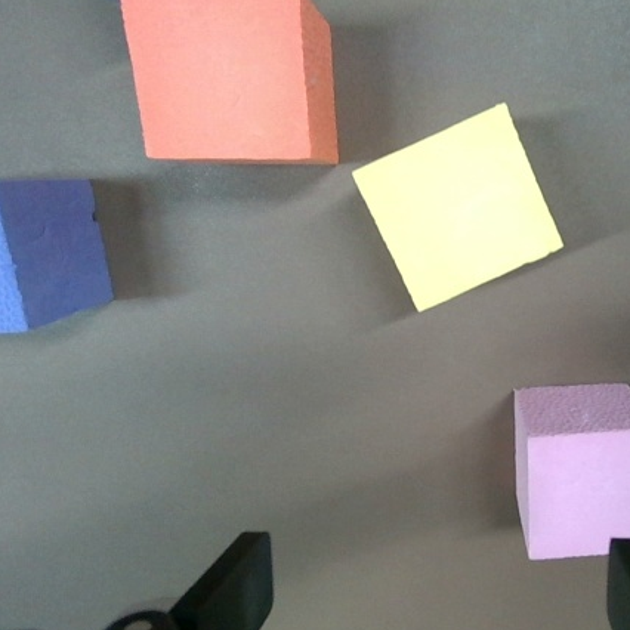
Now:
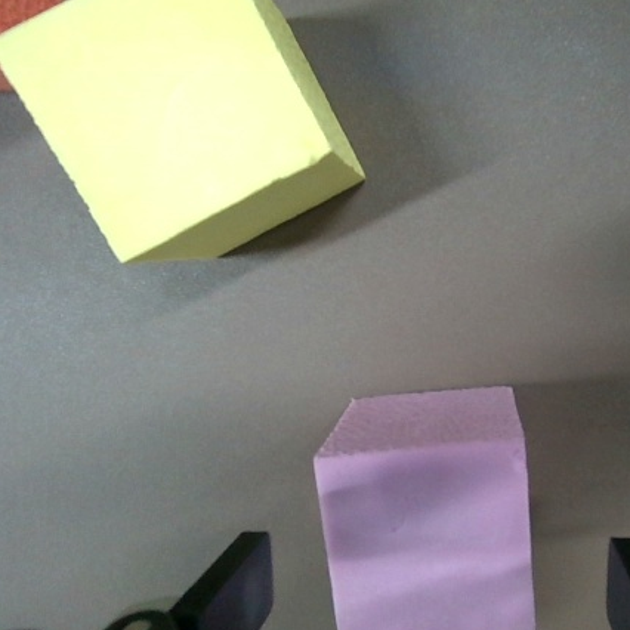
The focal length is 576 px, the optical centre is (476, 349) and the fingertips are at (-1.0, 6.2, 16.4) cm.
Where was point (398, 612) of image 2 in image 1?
[568, 535]
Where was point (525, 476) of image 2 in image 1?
out of view
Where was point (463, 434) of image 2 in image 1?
[619, 423]
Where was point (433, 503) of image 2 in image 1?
[599, 467]
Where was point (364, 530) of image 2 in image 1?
[553, 483]
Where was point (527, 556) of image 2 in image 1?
out of view
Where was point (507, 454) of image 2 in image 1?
out of view
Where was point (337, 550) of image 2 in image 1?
[535, 495]
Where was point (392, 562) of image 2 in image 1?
[568, 503]
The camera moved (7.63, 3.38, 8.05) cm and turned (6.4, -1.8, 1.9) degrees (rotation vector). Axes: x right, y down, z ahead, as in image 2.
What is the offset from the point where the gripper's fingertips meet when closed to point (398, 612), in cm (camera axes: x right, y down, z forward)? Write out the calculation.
Same point in image 1: (568, 535)
Lens distortion: small
With the camera's turn undone = (568, 535) rotated by (-6.4, 1.8, -1.9) degrees = (599, 607)
Parallax in x = 599 − 398 = 201 px
Pixels from centre = 599 − 476 = 123 px
Depth = (focal length × move right − pixels from centre × move ahead) ÷ parallax = (576 × 7.63 − 123 × 8.05) ÷ 201 = (4394.88 − 990.15) ÷ 201 = 3404.73 ÷ 201 = 16.9 cm
Right of the camera = (x − centre x) × depth ÷ focal length = (398 − 476) × 16.9 ÷ 576 = -2.3 cm
Down from the camera = (y − centre y) × depth ÷ focal length = (612 − 349) × 16.9 ÷ 576 = 7.7 cm
Offset = (right, down, depth) − fingertips = (-2.3, 7.7, 16.9) − (-1.0, 6.2, 16.4) = (-1.3, 1.5, 0.5) cm
If I closed now, would that point be between the fingertips? maybe
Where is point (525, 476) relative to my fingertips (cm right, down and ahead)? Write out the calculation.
Same point in image 1: out of view, so can't triangulate
Estimated depth ≈ 16.1 cm
Right of the camera = (x − centre x) × depth ÷ focal length = (525 − 476) × 16.1 ÷ 576 = 1.4 cm
Down from the camera = (y − centre y) × depth ÷ focal length = (476 − 349) × 16.1 ÷ 576 = 3.5 cm
Offset = (right, down, depth) − fingertips = (1.4, 3.5, 16.1) − (-1.0, 6.2, 16.4) = (2.4, -2.7, -0.3) cm
If I closed now, would that point be between the fingertips? no
